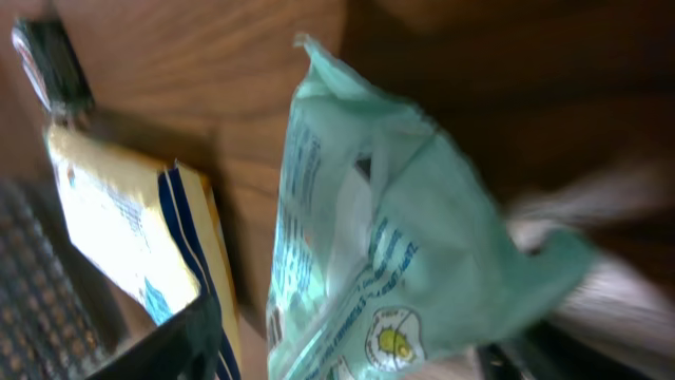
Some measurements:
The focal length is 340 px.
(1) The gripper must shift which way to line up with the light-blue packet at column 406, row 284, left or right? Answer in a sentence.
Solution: To line up with the light-blue packet at column 406, row 284, the gripper must shift right.
